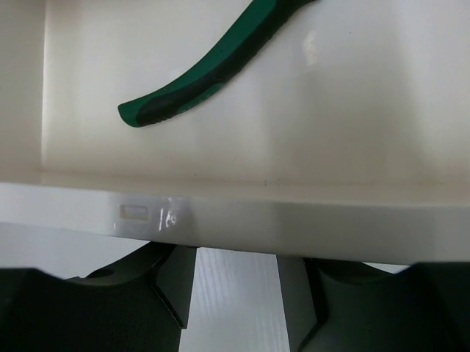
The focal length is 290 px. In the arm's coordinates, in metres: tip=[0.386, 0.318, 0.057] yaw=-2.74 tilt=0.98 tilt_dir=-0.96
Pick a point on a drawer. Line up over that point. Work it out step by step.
Drawer: pixel (308, 220)
Spot straight below the gripper: (234, 221)
Error right in the image ≈ 0.039 m
Error up in the image ≈ 0.003 m
Image right, in the arm's axes = (cos(yaw), sin(yaw)) = (cos(-2.74), sin(-2.74)) = (-0.920, -0.391)
Image up, in the arm's axes = (-sin(yaw), cos(yaw)) = (0.391, -0.920)
Move = error right · image right + error up · image up = 0.039 · (-0.920, -0.391) + 0.003 · (0.391, -0.920) = (-0.035, -0.018) m
Target = tip + move = (0.386, 0.318) + (-0.035, -0.018) = (0.351, 0.300) m
Length of the move = √((-0.035)² + (-0.018)²) = 0.039 m
Already lined up (within 0.02 m)? 0.039 ≥ 0.02, so no
